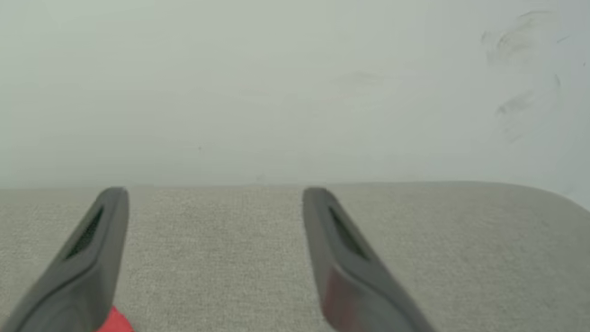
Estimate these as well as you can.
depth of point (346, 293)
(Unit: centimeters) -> 8 cm
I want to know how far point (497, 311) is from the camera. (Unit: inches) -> 13 in
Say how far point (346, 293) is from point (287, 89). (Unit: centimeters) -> 56 cm
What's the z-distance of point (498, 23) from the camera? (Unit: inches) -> 24 in
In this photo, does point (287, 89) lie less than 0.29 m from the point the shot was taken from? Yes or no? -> No
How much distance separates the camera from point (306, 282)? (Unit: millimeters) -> 347 mm
